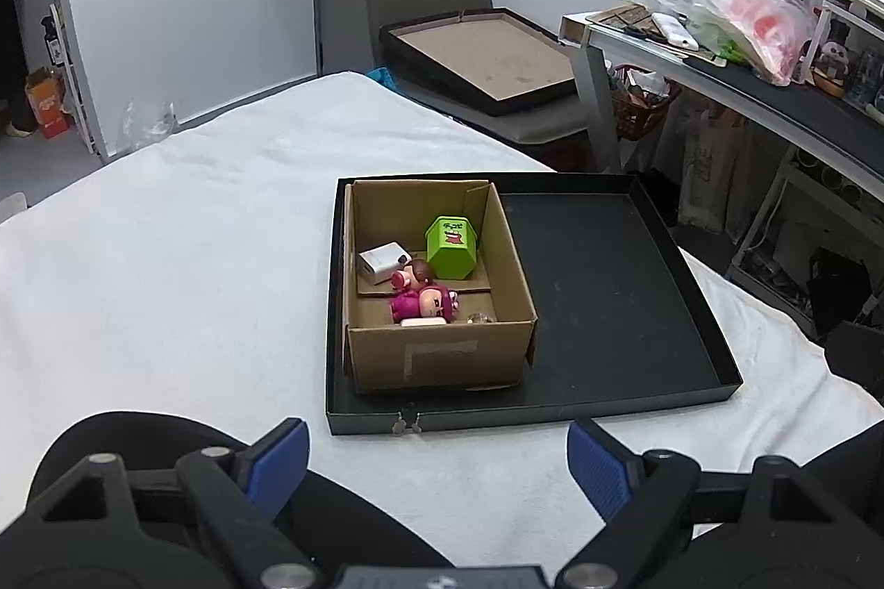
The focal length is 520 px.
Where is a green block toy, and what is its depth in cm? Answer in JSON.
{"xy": [451, 249], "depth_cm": 52.4}
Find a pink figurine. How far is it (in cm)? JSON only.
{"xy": [425, 301], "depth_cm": 49.9}
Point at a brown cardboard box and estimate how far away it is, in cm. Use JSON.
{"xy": [439, 355], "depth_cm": 42.5}
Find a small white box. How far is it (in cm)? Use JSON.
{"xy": [381, 262], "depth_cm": 53.5}
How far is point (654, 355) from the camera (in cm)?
51.2
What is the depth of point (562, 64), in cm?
110.0
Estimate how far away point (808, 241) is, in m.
0.881
